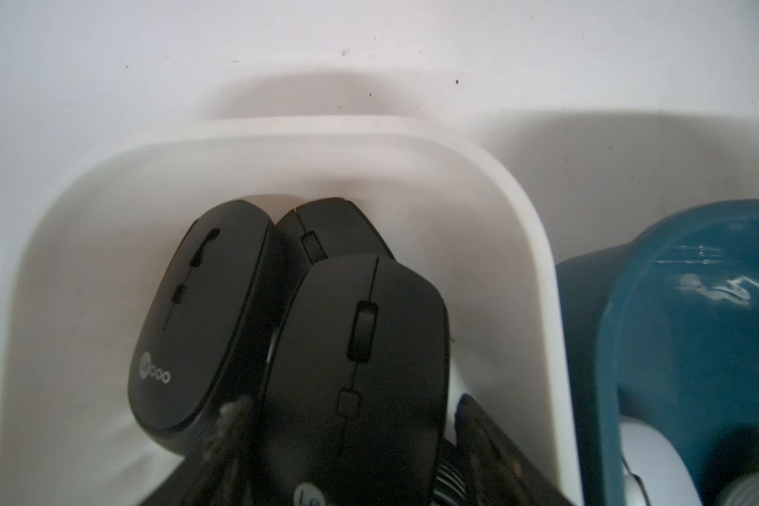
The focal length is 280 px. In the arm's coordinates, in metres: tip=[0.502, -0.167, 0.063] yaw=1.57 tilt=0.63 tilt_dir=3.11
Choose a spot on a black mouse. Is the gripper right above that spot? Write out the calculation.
Black mouse: at (356, 388)
Going straight down, the gripper lands at: (352, 408)
Error right in the picture ~ 0.001 m
Error up in the picture ~ 0.009 m
Picture right, in the arm's axes = (cos(yaw), sin(yaw)) = (cos(1.57), sin(1.57)) = (0.001, 1.000)
Picture up, in the arm's axes = (-sin(yaw), cos(yaw)) = (-1.000, 0.001)
Move = error right * picture right + error up * picture up = 0.001 * (0.001, 1.000) + 0.009 * (-1.000, 0.001) = (-0.009, 0.001) m
Goal = tip + move = (0.502, -0.167) + (-0.009, 0.001) = (0.493, -0.166) m
Distance to move = sqrt((-0.009)**2 + 0.001**2) = 0.009 m
Lined up (within 0.02 m)? 0.009 < 0.02, so yes
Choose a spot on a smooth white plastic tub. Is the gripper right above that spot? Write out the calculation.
Smooth white plastic tub: at (66, 448)
Going straight down, the gripper lands at: (352, 408)
Error right in the picture ~ -0.095 m
Error up in the picture ~ -0.013 m
Picture right, in the arm's axes = (cos(yaw), sin(yaw)) = (cos(1.57), sin(1.57)) = (0.001, 1.000)
Picture up, in the arm's axes = (-sin(yaw), cos(yaw)) = (-1.000, 0.001)
Move = error right * picture right + error up * picture up = -0.095 * (0.001, 1.000) + (-0.013) * (-1.000, 0.001) = (0.013, -0.095) m
Goal = tip + move = (0.502, -0.167) + (0.013, -0.095) = (0.515, -0.262) m
Distance to move = sqrt(0.013**2 + (-0.095)**2) = 0.096 m
Lined up (within 0.02 m)? 0.096 >= 0.02, so no
